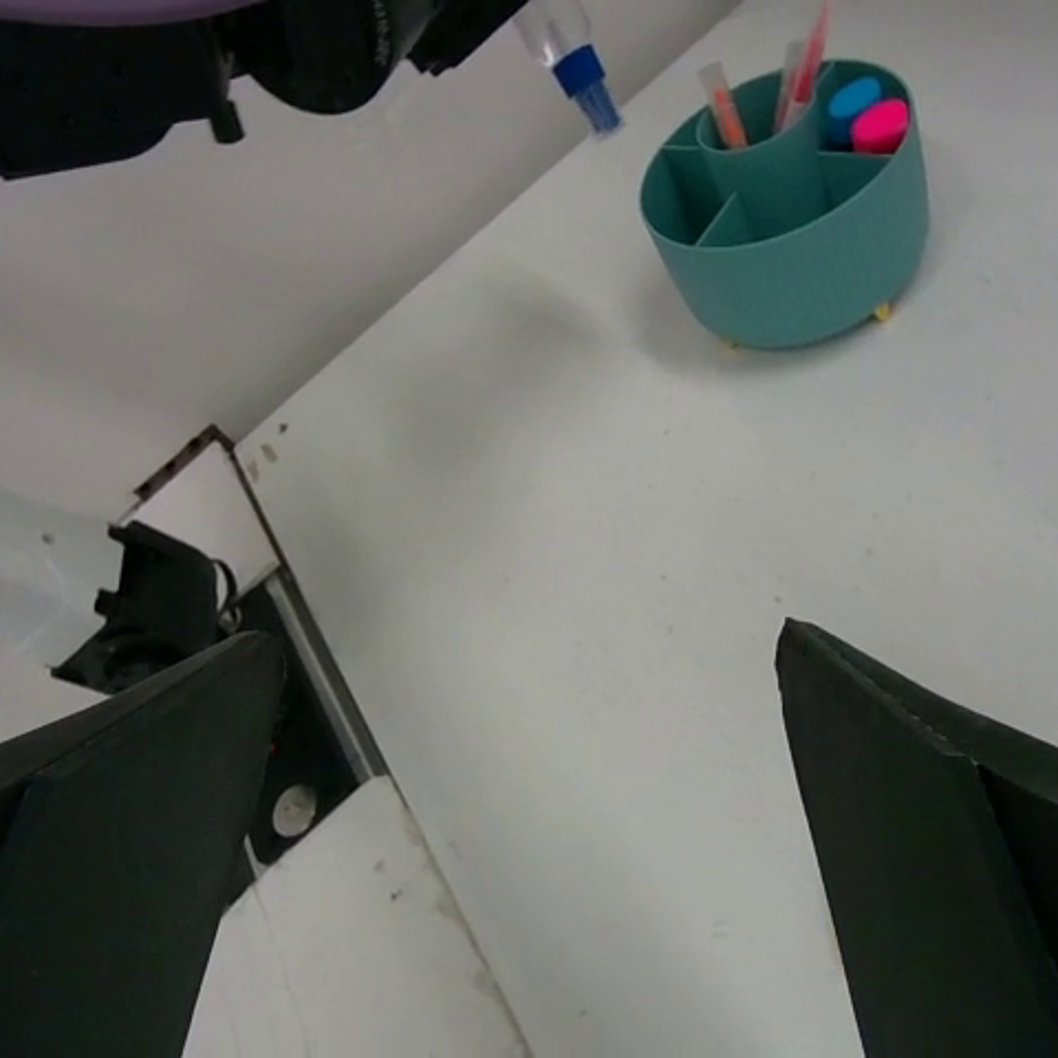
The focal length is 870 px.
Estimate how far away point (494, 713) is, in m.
0.467
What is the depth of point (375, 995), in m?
0.411
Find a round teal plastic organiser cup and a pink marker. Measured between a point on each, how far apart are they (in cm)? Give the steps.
Round teal plastic organiser cup: pixel (785, 236), depth ≈ 42.2 cm
Pink marker: pixel (878, 131), depth ≈ 40.8 cm
Difference across the image ≈ 6.1 cm
Depth difference = 42.2 - 40.8 = 1.4 cm
Straight-line distance = √(difference across the image² + depth difference²) = √(6.1² + 1.4²) = 6.3 cm
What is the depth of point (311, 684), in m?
0.541
